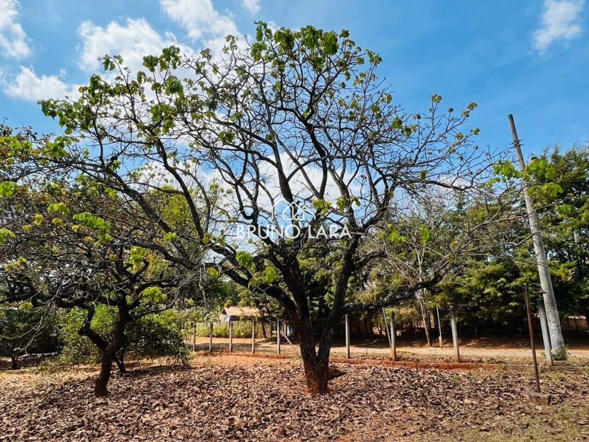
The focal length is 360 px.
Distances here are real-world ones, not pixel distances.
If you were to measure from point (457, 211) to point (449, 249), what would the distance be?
1.67 m

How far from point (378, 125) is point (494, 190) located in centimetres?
202

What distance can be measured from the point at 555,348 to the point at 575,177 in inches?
270

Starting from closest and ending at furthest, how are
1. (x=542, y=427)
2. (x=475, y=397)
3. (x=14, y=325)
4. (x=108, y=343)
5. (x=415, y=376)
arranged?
(x=542, y=427) < (x=475, y=397) < (x=415, y=376) < (x=108, y=343) < (x=14, y=325)

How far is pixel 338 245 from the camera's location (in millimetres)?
8461

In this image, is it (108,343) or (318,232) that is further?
(108,343)

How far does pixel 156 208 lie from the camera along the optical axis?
6234 millimetres

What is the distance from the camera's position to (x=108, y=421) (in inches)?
211

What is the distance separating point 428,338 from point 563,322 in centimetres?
485

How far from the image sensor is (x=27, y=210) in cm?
533

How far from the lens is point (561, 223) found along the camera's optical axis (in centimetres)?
935

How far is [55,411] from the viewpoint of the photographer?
609 cm

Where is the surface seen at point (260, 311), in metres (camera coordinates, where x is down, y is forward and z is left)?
(4.62, 18.58, 1.73)

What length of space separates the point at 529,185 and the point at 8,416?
8646 mm

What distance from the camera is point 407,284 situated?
23.1 feet

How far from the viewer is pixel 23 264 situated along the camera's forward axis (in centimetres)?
506

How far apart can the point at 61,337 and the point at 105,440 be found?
24.6 feet

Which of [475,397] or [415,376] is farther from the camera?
[415,376]

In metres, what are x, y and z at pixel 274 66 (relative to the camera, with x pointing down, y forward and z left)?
(-2.42, 5.68, 0.31)

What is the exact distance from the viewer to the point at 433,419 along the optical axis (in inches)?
188

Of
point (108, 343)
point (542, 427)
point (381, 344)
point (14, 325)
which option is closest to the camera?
point (542, 427)

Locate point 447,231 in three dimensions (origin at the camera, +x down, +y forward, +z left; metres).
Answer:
(0.21, 6.96, -2.92)

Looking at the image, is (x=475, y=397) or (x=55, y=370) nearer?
(x=475, y=397)
